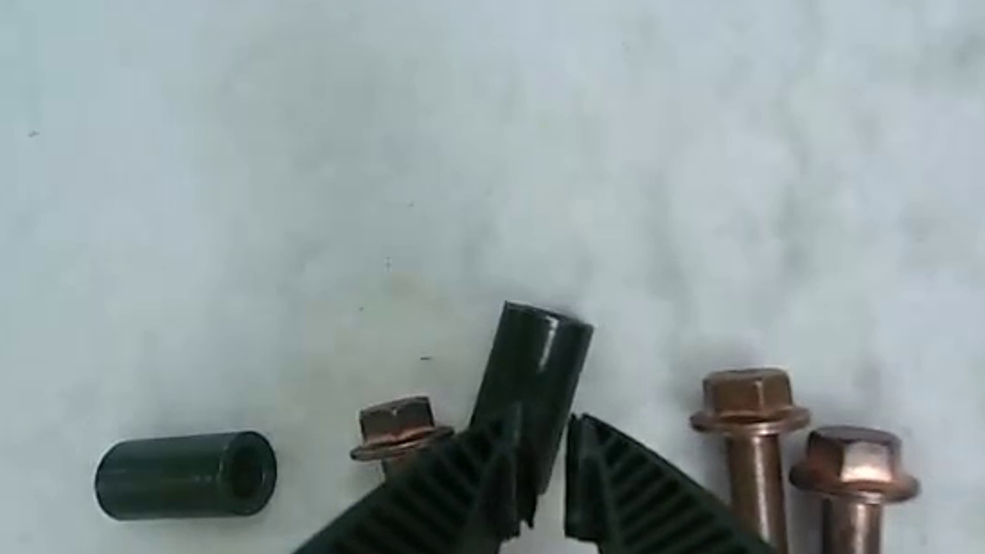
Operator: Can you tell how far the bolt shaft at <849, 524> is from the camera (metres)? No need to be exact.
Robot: 0.13 m
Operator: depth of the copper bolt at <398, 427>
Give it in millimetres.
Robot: 157 mm
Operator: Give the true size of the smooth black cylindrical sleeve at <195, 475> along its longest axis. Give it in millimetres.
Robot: 39 mm
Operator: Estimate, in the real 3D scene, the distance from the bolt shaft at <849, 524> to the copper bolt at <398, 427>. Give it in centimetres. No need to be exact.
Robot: 8 cm
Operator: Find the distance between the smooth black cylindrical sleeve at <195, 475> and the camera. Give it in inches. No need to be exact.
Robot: 7 in
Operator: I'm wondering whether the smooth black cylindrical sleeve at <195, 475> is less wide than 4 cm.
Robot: yes
